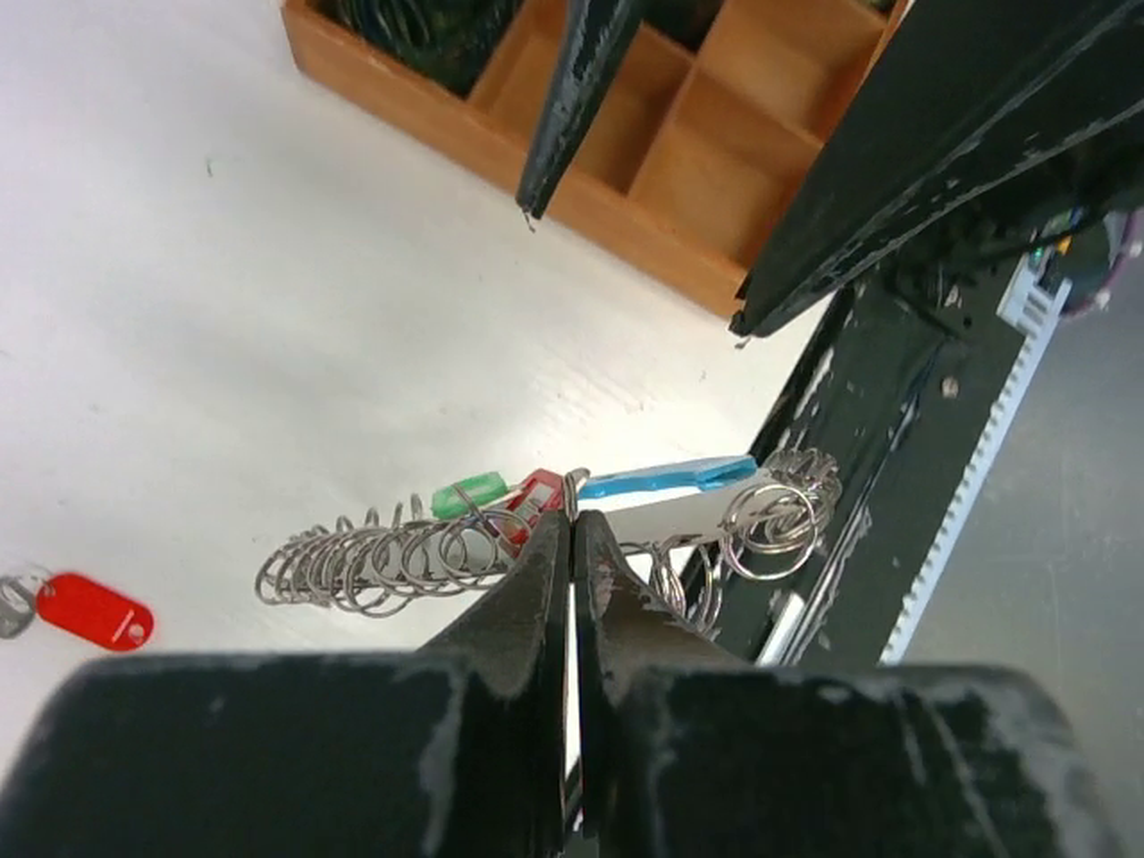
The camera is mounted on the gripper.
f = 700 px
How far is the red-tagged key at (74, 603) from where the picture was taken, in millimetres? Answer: Somewhere near 300 mm.
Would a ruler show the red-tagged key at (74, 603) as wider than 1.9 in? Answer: no
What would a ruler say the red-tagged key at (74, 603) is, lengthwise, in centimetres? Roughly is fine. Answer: Best guess, 5 cm.
